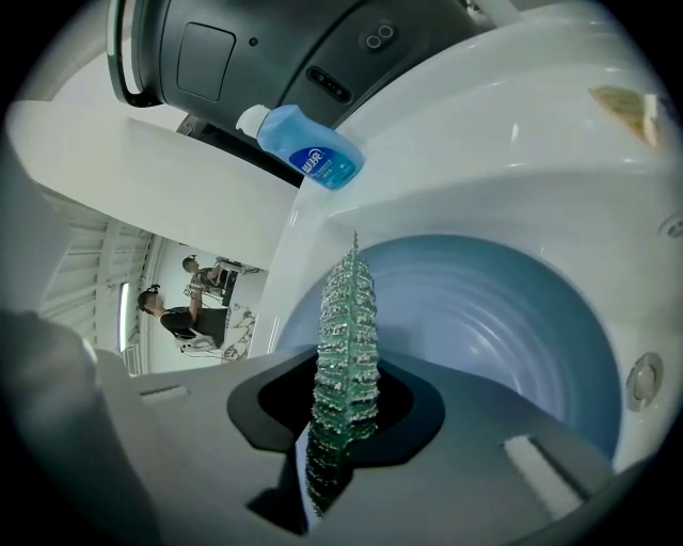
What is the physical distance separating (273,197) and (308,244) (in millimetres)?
286

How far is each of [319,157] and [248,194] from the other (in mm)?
308

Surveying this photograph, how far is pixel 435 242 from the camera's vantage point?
8.6cm

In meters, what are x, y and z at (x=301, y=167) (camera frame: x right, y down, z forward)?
(-0.041, -0.096, 0.139)

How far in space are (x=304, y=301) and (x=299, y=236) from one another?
0.082 m

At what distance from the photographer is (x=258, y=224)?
36.0 cm

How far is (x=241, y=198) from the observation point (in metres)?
0.329

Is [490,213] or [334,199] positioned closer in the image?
[490,213]

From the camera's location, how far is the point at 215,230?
30.3 cm

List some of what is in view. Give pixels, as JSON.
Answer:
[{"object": "glittery green mesh scrubber", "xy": [348, 332]}]

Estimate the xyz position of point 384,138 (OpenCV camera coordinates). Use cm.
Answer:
(3.6, -11.3, 11.6)

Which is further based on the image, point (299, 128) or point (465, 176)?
point (299, 128)

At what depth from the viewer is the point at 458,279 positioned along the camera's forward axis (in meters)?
0.073

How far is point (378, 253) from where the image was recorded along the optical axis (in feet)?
0.376

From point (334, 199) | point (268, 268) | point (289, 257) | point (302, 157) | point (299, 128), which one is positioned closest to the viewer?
point (299, 128)

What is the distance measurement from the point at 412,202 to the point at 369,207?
3.7 cm

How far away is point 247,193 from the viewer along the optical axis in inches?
13.14

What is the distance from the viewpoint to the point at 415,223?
0.318 feet
